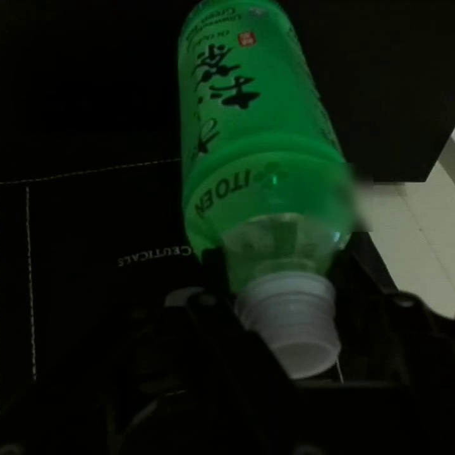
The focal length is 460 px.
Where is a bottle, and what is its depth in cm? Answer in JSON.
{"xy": [267, 181], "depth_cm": 16.1}
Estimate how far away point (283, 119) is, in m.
0.173
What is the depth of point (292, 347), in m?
0.138
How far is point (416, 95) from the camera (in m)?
0.501
